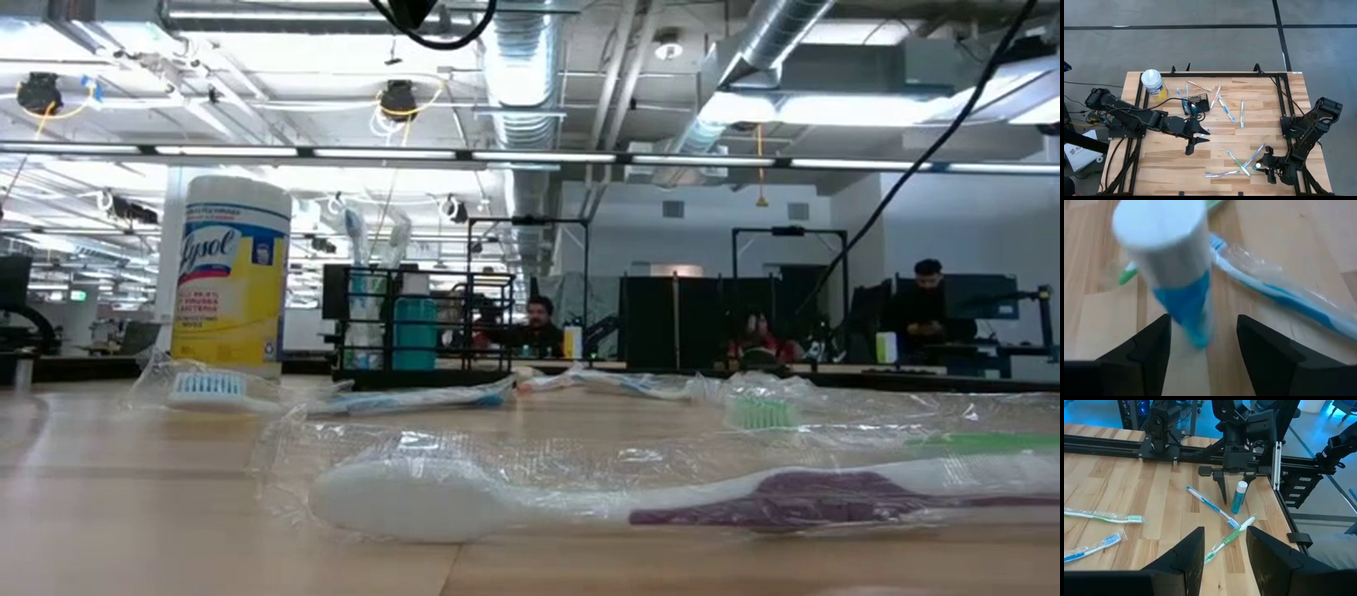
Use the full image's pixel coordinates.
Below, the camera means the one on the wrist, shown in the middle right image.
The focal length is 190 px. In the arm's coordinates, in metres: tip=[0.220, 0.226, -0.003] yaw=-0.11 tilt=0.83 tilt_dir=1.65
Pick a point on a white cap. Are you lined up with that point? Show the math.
White cap: pixel (1168, 275)
Spot straight below the gripper: (1205, 322)
Offset right in the image ≈ -0.002 m
Offset up in the image ≈ -0.005 m (as if seen from straight overhead; perspective puts the point's pixel above the landing spot)
Image right, in the arm's axes = (cos(yaw), sin(yaw)) = (cos(-0.11), sin(-0.11)) = (0.994, -0.110)
Image up, in the arm's axes = (-sin(yaw), cos(yaw)) = (0.110, 0.994)
Move = offset right · image right + offset up · image up = -0.002 · (0.994, -0.110) + (-0.005) · (0.110, 0.994) = (-0.003, -0.005) m
New position = tip + move = (0.220, 0.226) + (-0.003, -0.005) = (0.217, 0.221) m
Length of the move = √((-0.003)² + (-0.005)²) = 0.006 m
Lined up (within 0.02 m)? 0.006 < 0.02, so yes
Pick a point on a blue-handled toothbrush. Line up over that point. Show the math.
Blue-handled toothbrush: pixel (1293, 302)
Spot straight below the gripper: (1205, 322)
Offset right in the image ≈ 0.049 m
Offset up in the image ≈ 0.009 m
Image right, in the arm's axes = (cos(yaw), sin(yaw)) = (cos(-0.11), sin(-0.11)) = (0.994, -0.110)
Image up, in the arm's axes = (-sin(yaw), cos(yaw)) = (0.110, 0.994)
Move = offset right · image right + offset up · image up = 0.049 · (0.994, -0.110) + 0.009 · (0.110, 0.994) = (0.050, 0.004) m
New position = tip + move = (0.220, 0.226) + (0.050, 0.004) = (0.270, 0.230) m
Length of the move = √(0.050² + 0.004²) = 0.050 m
Already lined up (within 0.02 m)? 0.050 ≥ 0.02, so no
